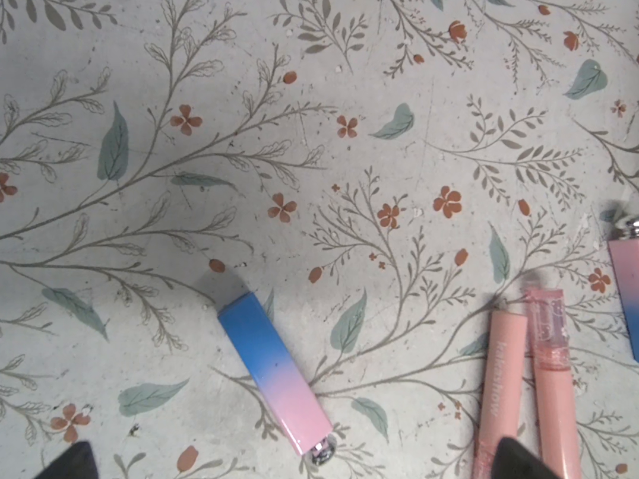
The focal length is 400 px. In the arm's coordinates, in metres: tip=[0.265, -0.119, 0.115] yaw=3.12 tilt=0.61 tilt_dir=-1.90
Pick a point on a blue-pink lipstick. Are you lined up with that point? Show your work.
Blue-pink lipstick: pixel (274, 374)
Spot straight below the gripper: (253, 380)
Gap right in the image ≈ 0.010 m
Gap up in the image ≈ 0.002 m
Image right, in the arm's axes = (cos(yaw), sin(yaw)) = (cos(3.12), sin(3.12)) = (-1.000, 0.022)
Image up, in the arm's axes = (-sin(yaw), cos(yaw)) = (-0.022, -1.000)
Move = gap right * image right + gap up * image up = 0.010 * (-1.000, 0.022) + 0.002 * (-0.022, -1.000) = (-0.010, -0.002) m
New position = tip + move = (0.265, -0.119) + (-0.010, -0.002) = (0.255, -0.121) m
Distance to move = sqrt((-0.010)^2 + (-0.002)^2) = 0.010 m
Lined up (within 0.02 m)? 0.010 < 0.02, so yes
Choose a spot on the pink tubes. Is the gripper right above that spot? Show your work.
Pink tubes: pixel (503, 389)
Spot straight below the gripper: (253, 380)
Gap right in the image ≈ 0.127 m
Gap up in the image ≈ -0.011 m
Image right, in the arm's axes = (cos(yaw), sin(yaw)) = (cos(3.12), sin(3.12)) = (-1.000, 0.022)
Image up, in the arm's axes = (-sin(yaw), cos(yaw)) = (-0.022, -1.000)
Move = gap right * image right + gap up * image up = 0.127 * (-1.000, 0.022) + (-0.011) * (-0.022, -1.000) = (-0.127, 0.014) m
New position = tip + move = (0.265, -0.119) + (-0.127, 0.014) = (0.138, -0.105) m
Distance to move = sqrt((-0.127)^2 + 0.014^2) = 0.128 m
Lined up (within 0.02 m)? 0.128 >= 0.02, so no
